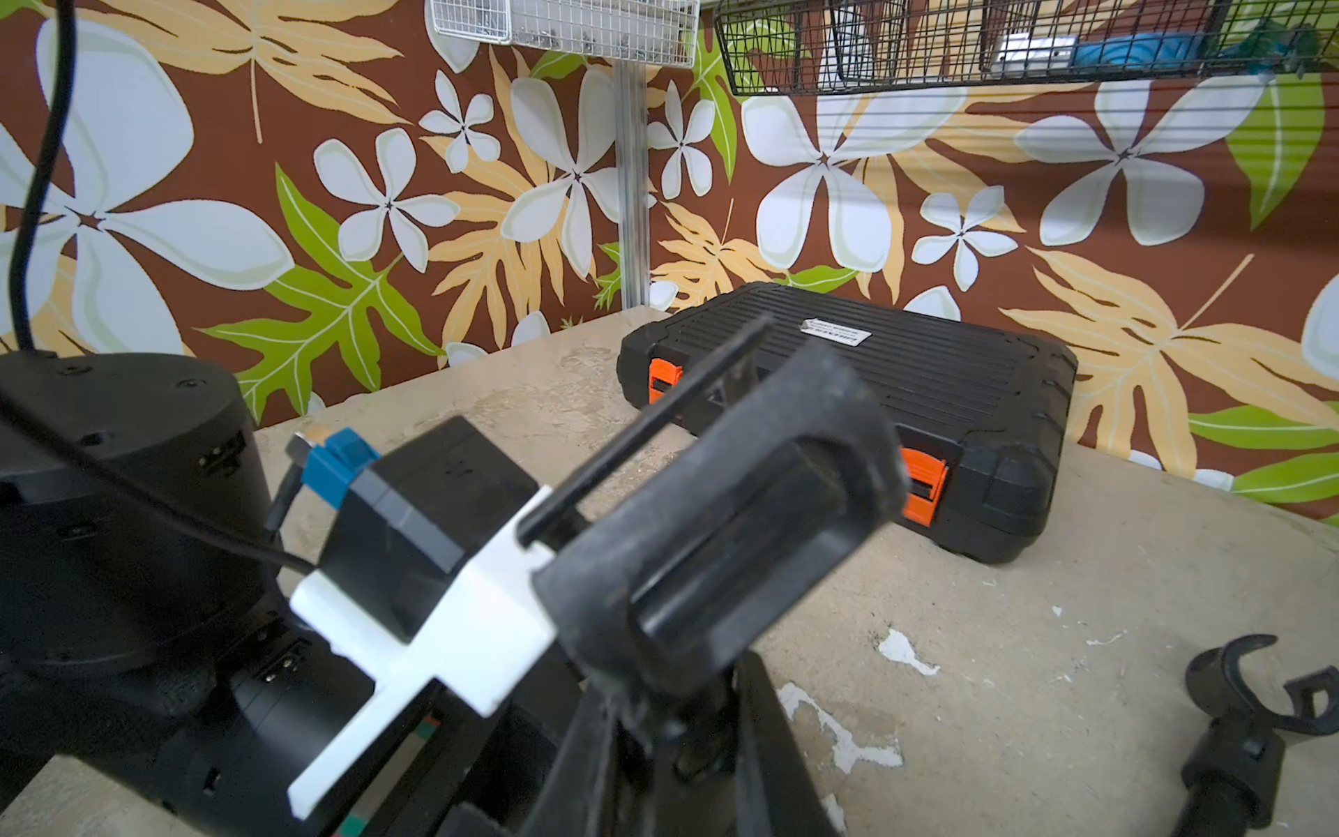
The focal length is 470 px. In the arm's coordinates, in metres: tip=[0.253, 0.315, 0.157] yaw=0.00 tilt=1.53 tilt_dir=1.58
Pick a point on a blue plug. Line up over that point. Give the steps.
Blue plug: pixel (337, 457)
Where the gripper would land: below the image
Gap right in the image ≈ -0.070 m
Gap up in the image ≈ 0.022 m
Image right, in the arm's axes = (cos(yaw), sin(yaw)) = (cos(0.00), sin(0.00)) = (1.000, 0.000)
Image up, in the arm's axes = (-sin(yaw), cos(yaw)) = (0.000, 1.000)
Move = gap right × image right + gap up × image up = -0.070 × (1.000, 0.000) + 0.022 × (0.000, 1.000) = (-0.070, 0.022) m
Target = tip + move = (0.253, 0.315) + (-0.070, 0.022) = (0.183, 0.337) m
Distance to move = √((-0.070)² + 0.022²) = 0.073 m
Lined up to begin with (within 0.02 m)? 0.073 ≥ 0.02, so no
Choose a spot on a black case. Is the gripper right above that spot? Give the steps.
Black case: pixel (904, 375)
Where the gripper would land: below the image
Gap right in the image ≈ 0.194 m
Gap up in the image ≈ 0.301 m
Image right, in the arm's axes = (cos(yaw), sin(yaw)) = (cos(0.00), sin(0.00)) = (1.000, 0.000)
Image up, in the arm's axes = (-sin(yaw), cos(yaw)) = (0.000, 1.000)
Move = gap right × image right + gap up × image up = 0.194 × (1.000, 0.000) + 0.301 × (0.000, 1.000) = (0.194, 0.301) m
Target = tip + move = (0.253, 0.315) + (0.194, 0.301) = (0.447, 0.616) m
Distance to move = √(0.194² + 0.301²) = 0.358 m
Lined up (within 0.02 m)? 0.358 ≥ 0.02, so no
